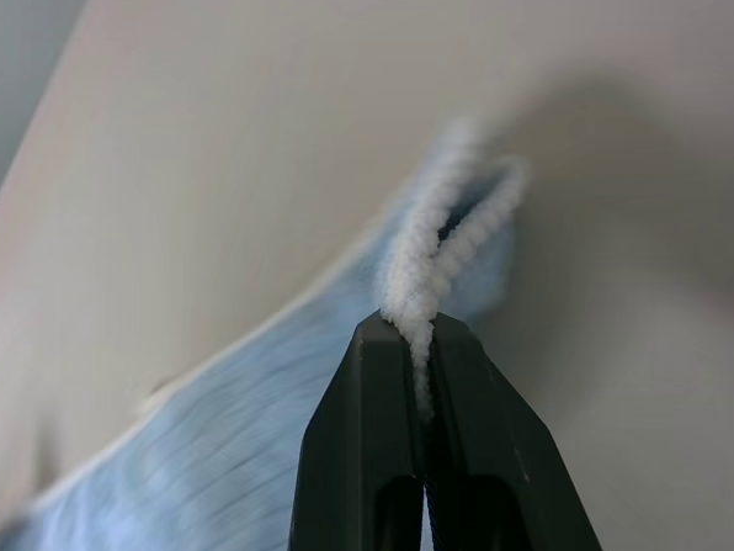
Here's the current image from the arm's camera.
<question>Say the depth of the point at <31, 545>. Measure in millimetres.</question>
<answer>Roughly 307 millimetres</answer>
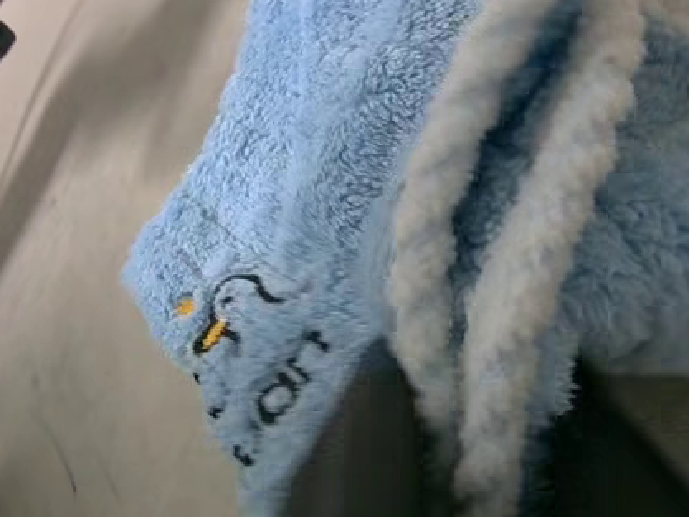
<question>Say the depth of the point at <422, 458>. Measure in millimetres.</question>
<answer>Roughly 63 millimetres</answer>
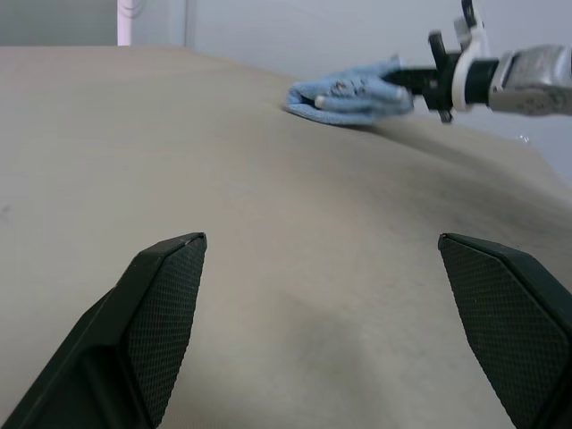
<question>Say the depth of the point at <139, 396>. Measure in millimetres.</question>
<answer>Roughly 62 millimetres</answer>
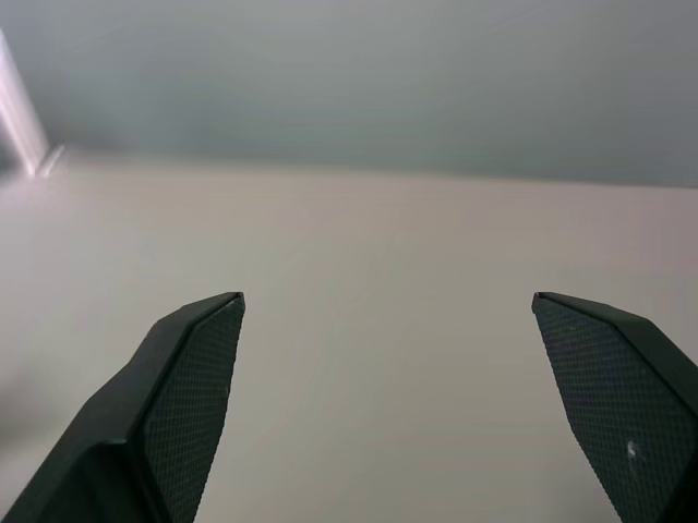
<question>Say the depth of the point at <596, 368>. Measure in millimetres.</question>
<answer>Roughly 78 millimetres</answer>
